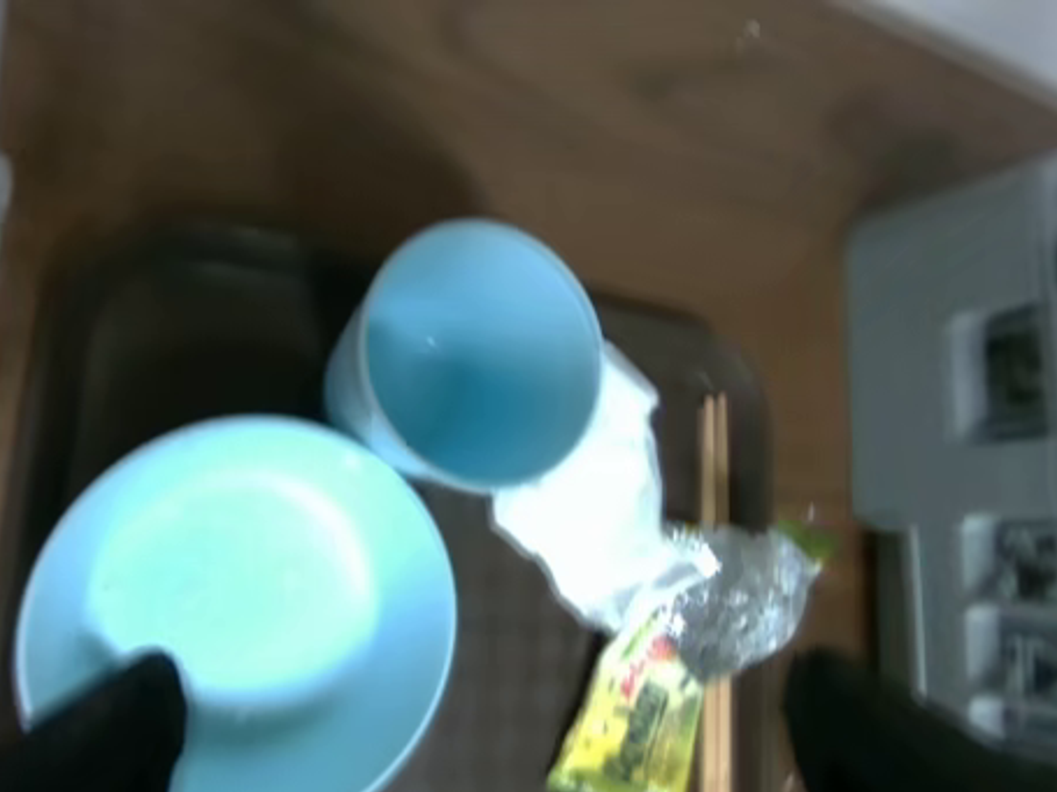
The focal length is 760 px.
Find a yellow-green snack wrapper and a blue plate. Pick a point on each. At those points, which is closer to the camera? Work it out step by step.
Yellow-green snack wrapper: at (623, 769), depth ≈ 30.2 cm
Blue plate: at (245, 556), depth ≈ 25.6 cm
Compare the depths: 25.6 < 30.2
Closer to the camera: blue plate
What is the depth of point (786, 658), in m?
0.362
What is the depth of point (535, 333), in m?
0.244
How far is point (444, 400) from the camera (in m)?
0.292
